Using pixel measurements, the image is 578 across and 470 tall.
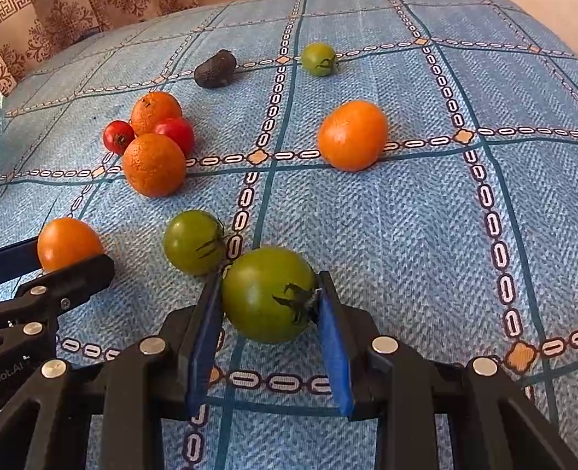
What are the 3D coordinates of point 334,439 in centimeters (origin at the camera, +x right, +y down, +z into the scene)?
(1.7, 7.4, 10.4)

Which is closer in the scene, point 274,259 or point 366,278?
point 274,259

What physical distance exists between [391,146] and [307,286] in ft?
0.371

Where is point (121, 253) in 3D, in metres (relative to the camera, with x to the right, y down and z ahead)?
(-0.093, 0.012, 0.172)

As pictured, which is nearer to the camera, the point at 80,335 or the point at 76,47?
the point at 80,335

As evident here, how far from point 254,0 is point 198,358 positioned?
51.6 cm

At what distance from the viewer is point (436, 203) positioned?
15.3 cm

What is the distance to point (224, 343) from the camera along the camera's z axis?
0.439ft

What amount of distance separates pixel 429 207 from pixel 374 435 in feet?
0.343

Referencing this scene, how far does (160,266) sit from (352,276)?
0.094m

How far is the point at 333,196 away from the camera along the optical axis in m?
0.170

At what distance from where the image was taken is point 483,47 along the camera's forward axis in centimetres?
23.1

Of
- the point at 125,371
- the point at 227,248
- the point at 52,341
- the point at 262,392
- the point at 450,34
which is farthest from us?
the point at 450,34

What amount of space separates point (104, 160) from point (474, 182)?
0.251 metres

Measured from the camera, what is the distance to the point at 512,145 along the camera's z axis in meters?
0.161

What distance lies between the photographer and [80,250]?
0.467ft

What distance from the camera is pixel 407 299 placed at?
130mm

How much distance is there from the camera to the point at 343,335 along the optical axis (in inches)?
3.30

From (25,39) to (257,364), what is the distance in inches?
27.28

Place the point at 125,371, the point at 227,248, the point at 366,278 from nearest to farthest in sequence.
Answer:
1. the point at 125,371
2. the point at 366,278
3. the point at 227,248

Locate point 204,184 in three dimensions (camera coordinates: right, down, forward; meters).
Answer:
(-0.050, -0.029, 0.192)

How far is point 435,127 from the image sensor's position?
0.608ft
